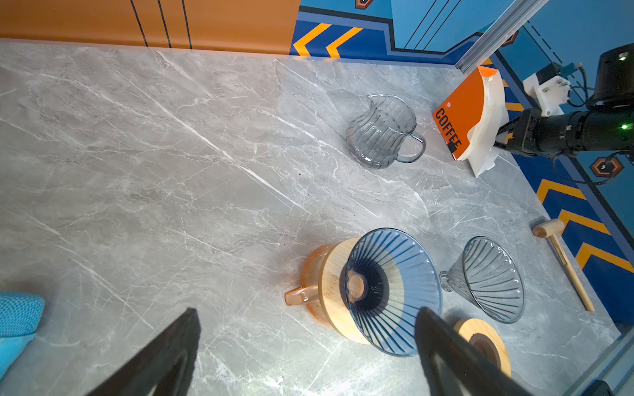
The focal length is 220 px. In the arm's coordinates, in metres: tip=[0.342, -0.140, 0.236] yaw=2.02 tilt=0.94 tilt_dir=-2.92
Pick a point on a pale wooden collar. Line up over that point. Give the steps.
Pale wooden collar: at (329, 274)
Where the gripper would land: (256, 311)
Gap right in the picture ≈ 0.062 m
Gap up in the picture ≈ 0.034 m
Picture right, in the arm's axes = (cos(yaw), sin(yaw)) = (cos(2.02), sin(2.02)) = (-0.434, 0.901)
Picture up, in the arm's axes = (-sin(yaw), cos(yaw)) = (-0.901, -0.434)
Move = gap right × picture right + gap up × picture up = 0.062 × (-0.434, 0.901) + 0.034 × (-0.901, -0.434) = (-0.058, 0.041) m
Goal = tip + move = (0.342, -0.140) + (-0.058, 0.041) = (0.284, -0.099) m
Distance to move = √((-0.058)² + 0.041²) = 0.071 m
Lined up already (within 0.02 m)? 0.071 ≥ 0.02, so no
